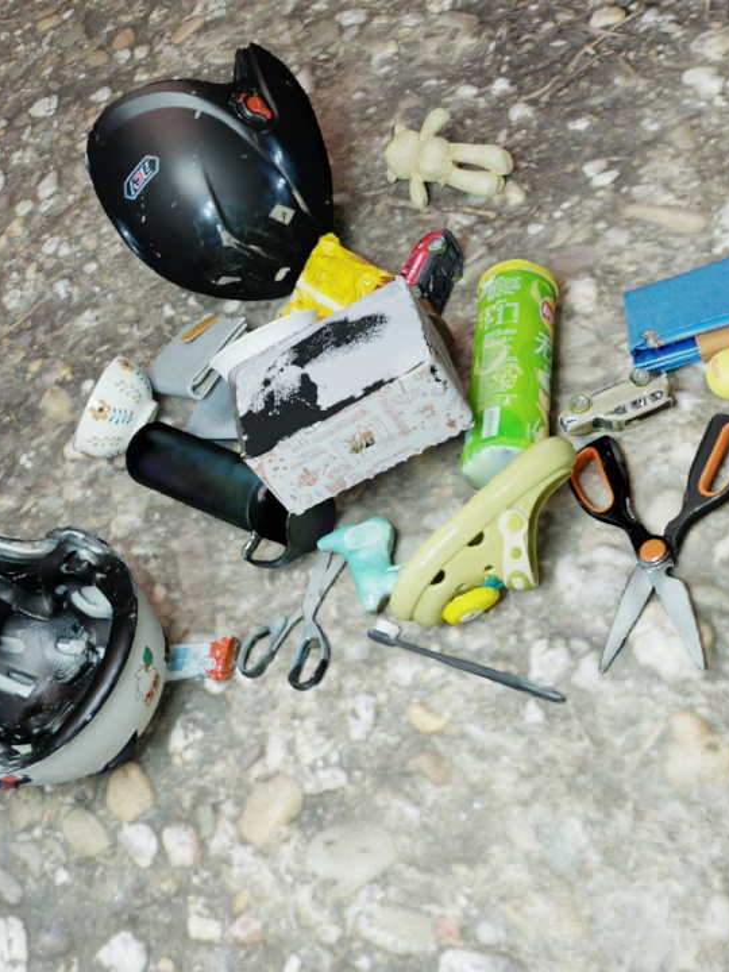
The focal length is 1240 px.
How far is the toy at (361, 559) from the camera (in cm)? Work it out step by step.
Opposite edges: (321, 537), (378, 612)
True size across the line of sight ≈ 7.9 cm
Size in the image = √((378 − 321)² + (612 − 537)²) = 94 px
Depth = focal length × true size ÷ size in the image = 1240 × 7.9 ÷ 94 = 104.2 cm
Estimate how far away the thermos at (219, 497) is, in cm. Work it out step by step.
Opposite edges: (125, 450), (317, 546)
True size across the line of sight ≈ 20.3 cm
Size in the image = √((317 − 125)² + (546 − 450)²) = 215 px
Depth = focal length × true size ÷ size in the image = 1240 × 20.3 ÷ 215 = 117.1 cm
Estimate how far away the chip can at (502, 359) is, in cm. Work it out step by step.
Opposite edges: (510, 259), (486, 483)
True size across the line of sight ≈ 19.4 cm
Size in the image = √((510 − 486)² + (483 − 259)²) = 225 px
Depth = focal length × true size ÷ size in the image = 1240 × 19.4 ÷ 225 = 106.9 cm
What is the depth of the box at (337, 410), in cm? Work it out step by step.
Opposite edges: (242, 453), (448, 350)
True size across the line of sight ≈ 20.0 cm
Size in the image = √((448 − 242)² + (453 − 350)²) = 230 px
Depth = focal length × true size ÷ size in the image = 1240 × 20.0 ÷ 230 = 107.8 cm
